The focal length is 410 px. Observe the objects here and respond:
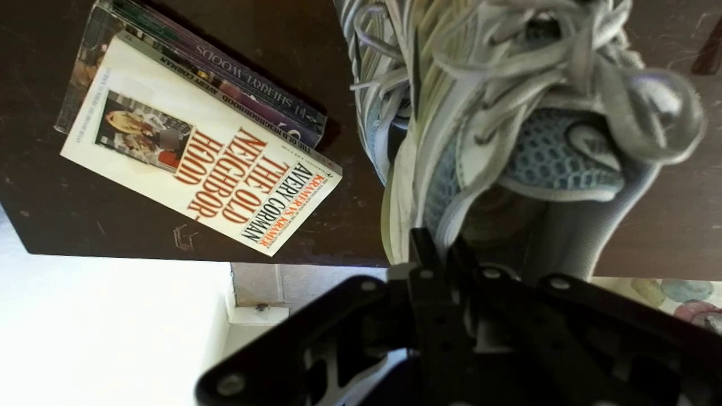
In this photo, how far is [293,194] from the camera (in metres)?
0.342

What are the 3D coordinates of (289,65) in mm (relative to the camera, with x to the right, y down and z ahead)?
(-58, -110, 323)

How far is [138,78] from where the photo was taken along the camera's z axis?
0.276 m

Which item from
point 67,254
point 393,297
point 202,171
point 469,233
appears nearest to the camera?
point 393,297

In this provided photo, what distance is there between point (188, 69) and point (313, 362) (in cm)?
25.6

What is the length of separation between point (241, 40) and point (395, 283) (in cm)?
25.4

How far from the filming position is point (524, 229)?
186mm

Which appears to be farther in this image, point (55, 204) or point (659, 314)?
point (55, 204)

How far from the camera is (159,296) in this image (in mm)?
1021

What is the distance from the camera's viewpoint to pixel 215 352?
148.5 cm

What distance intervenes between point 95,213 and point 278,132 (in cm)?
22.4

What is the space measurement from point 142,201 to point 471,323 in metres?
0.365

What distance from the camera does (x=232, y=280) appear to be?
162.9 cm

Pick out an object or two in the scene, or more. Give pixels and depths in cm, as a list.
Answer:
- cream paperback (214,157): 31.6 cm
- purple-spined book (253,84): 31.3 cm

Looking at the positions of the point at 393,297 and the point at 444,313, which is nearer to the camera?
the point at 444,313

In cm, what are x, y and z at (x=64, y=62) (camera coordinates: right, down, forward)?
(-22.6, -10.8, 31.2)

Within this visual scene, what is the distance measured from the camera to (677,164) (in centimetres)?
40.2

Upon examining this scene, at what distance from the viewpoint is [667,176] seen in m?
0.411
